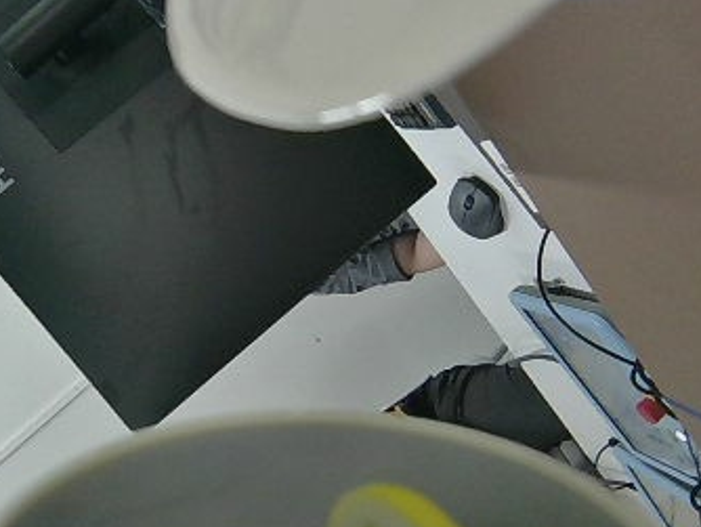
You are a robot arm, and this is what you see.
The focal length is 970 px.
**Find the depth of point (x=366, y=74).**
About 8.8 centimetres from the camera.

**Q: distance between point (x=563, y=349) and point (x=259, y=322)?**
Just about 60.2 centimetres.

**How far is point (x=135, y=523) to point (x=366, y=74)?**
Looks like 7.4 centimetres.

**From where this photo was taken, how far away is point (x=259, y=322)?**
75.4 centimetres from the camera.

**How far would I have to move to get from point (x=662, y=110) to point (x=374, y=93) in a straight line?**
Estimated: 47.6 centimetres.

**is the camera less than 200 centimetres away from point (x=563, y=349)**
Yes

